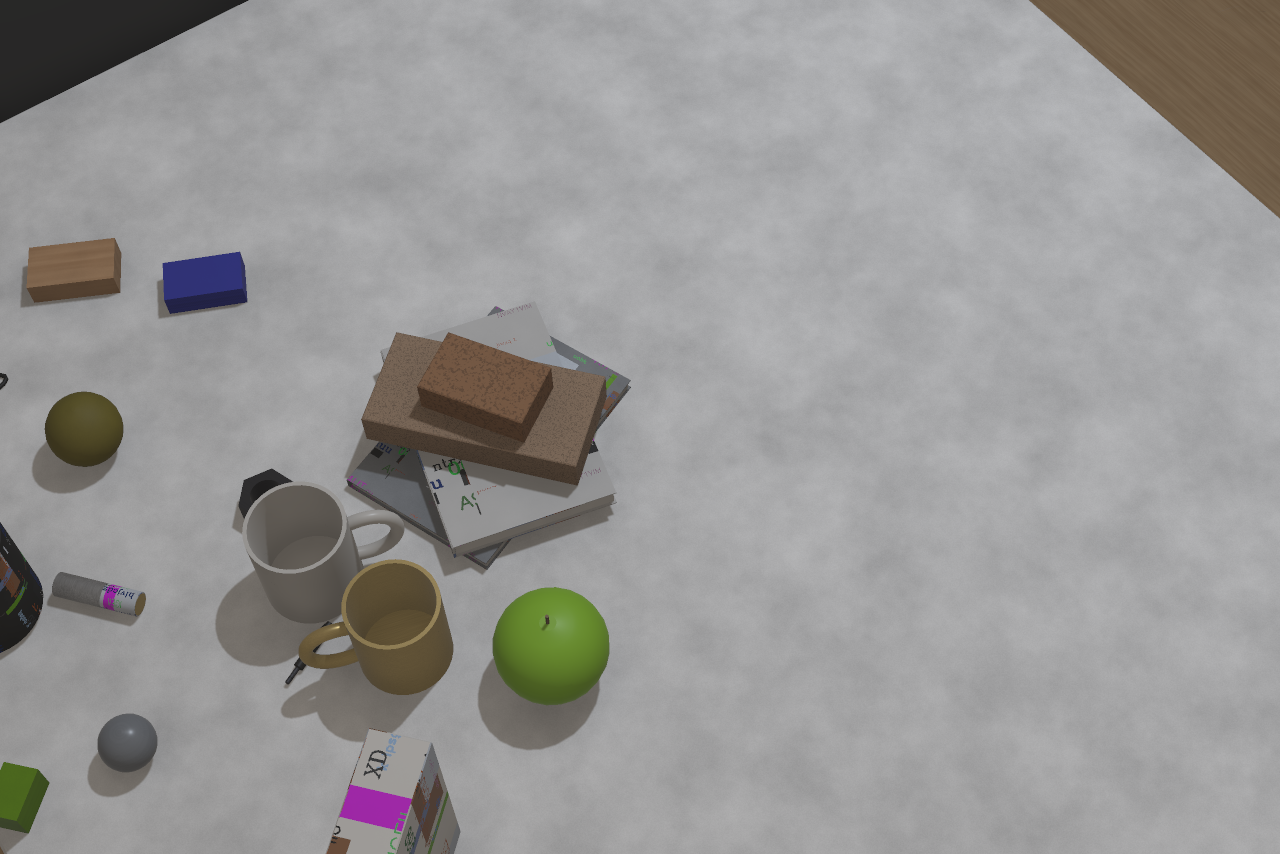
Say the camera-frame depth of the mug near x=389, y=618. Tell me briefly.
Roughly 1.29m.
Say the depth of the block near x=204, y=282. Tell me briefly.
Roughly 1.43m.
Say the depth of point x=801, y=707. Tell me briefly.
Roughly 1.25m.
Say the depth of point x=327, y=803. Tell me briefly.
Roughly 1.22m.
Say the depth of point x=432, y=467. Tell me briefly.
Roughly 1.33m.
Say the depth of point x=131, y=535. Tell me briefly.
Roughly 1.33m.
